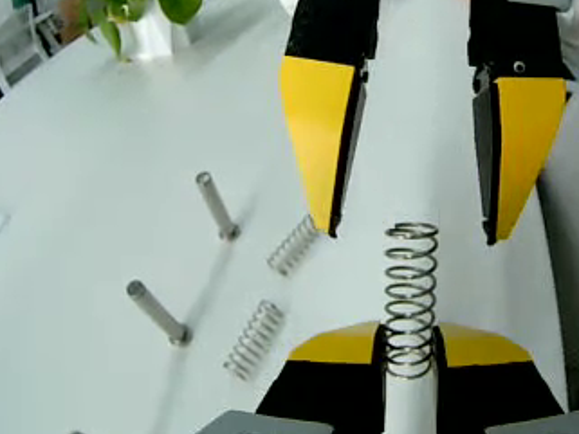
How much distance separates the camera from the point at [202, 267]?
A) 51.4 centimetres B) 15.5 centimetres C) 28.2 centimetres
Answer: C)
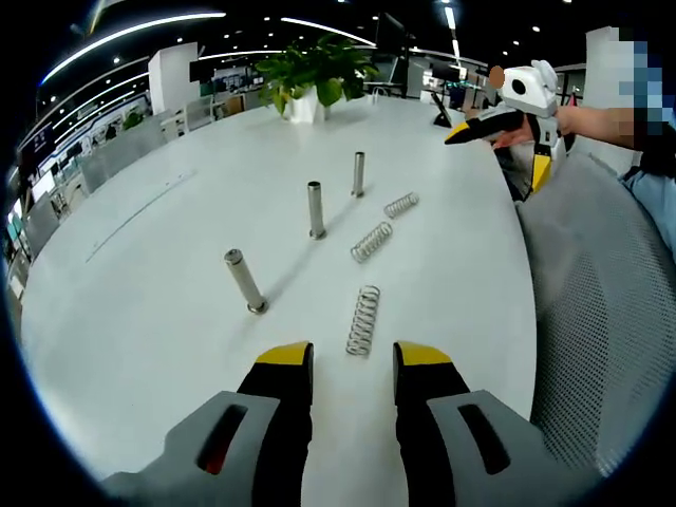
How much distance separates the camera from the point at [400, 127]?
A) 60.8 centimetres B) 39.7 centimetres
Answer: A)
